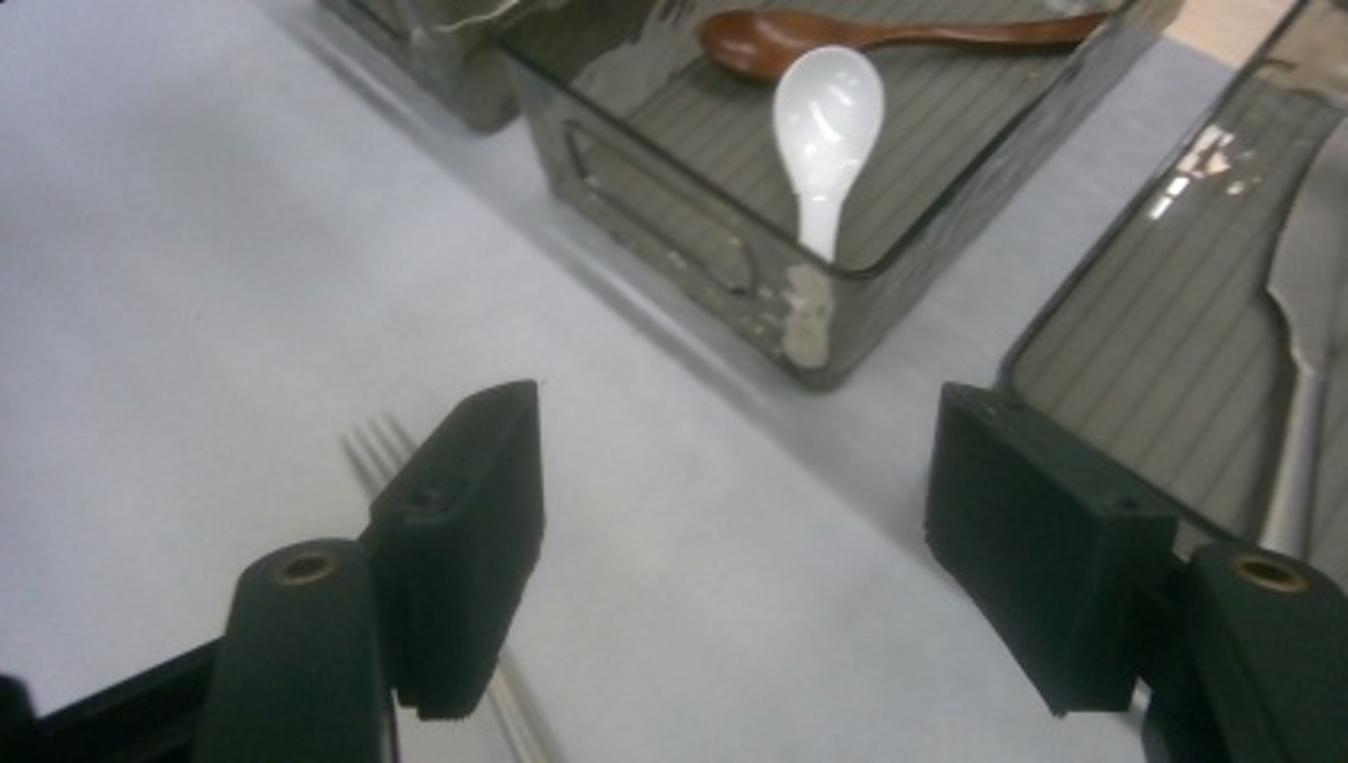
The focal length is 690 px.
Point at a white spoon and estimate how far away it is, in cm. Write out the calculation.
Location: (831, 90)
Opposite edges: (776, 133), (863, 162)
Size in pixels = sqrt((863 - 776)**2 + (162 - 133)**2) = 92 px
True size ~ 3.6 cm
Depth = focal length * true size / size in pixels = 690 * 3.6 / 92 = 27.0 cm
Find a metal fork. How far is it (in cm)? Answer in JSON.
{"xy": [376, 446], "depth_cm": 25.0}
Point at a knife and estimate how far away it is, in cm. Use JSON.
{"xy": [1308, 268], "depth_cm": 24.9}
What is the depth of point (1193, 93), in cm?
28.9
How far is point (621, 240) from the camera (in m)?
0.269
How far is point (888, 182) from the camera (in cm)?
27.9
